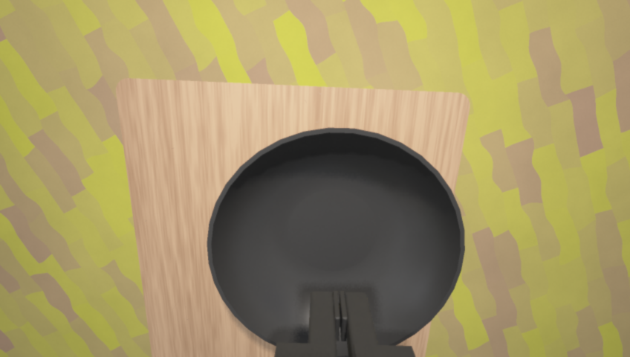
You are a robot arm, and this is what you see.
depth from camera for the point at (585, 129)
=> About 21.6 centimetres
What's the camera depth reading for the point at (122, 230)?
=> About 24.3 centimetres
How far does the bowl @ (335, 234) lie from the point of view of this shot?
=> About 23.6 centimetres
Measure how far the point at (332, 193) and the bowl @ (335, 234) are from each other.
=> About 3.6 centimetres
Is the camera closer to the point at (161, 341) than to the point at (332, 193)? True or false?
=> False
Estimate the true distance between the point at (84, 60) and the point at (472, 26).
=> About 27.6 centimetres
Checking: how far is the point at (472, 26) from my camera right now?
=> About 19.8 centimetres
what is distance of the point at (258, 88) to the camera
=> About 21.0 centimetres
